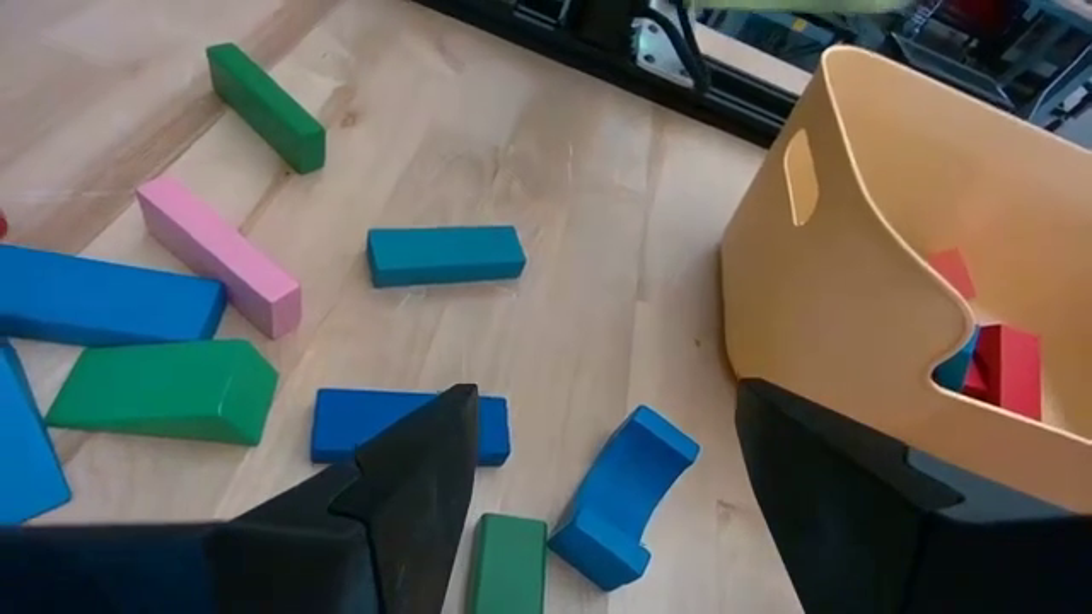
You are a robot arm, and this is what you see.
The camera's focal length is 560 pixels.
**Question:** Which side of the blue arch block at pixel (645, 454) needs a block so the green bar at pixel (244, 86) can't slide sideways into it, left or right, from the camera's view?
A: right
B: left
**Answer:** B: left

**Question:** A scanner reads this picture one horizontal line at a time, beginning with the top line. Which of the blue arch block at pixel (645, 454) or the red block at pixel (1007, 352) does it reach first?
A: the red block
B: the blue arch block
**Answer:** A: the red block

**Question:** Hit the green bar from its right side, as seen in the image: would it move toward the picture's middle?
A: yes
B: no
**Answer:** B: no

**Question:** If the arm must approach the blue arch block at pixel (645, 454) from the side without crossing over the red block at pixel (1007, 352) in the image, should it come from the right or left?
A: right
B: left
**Answer:** B: left

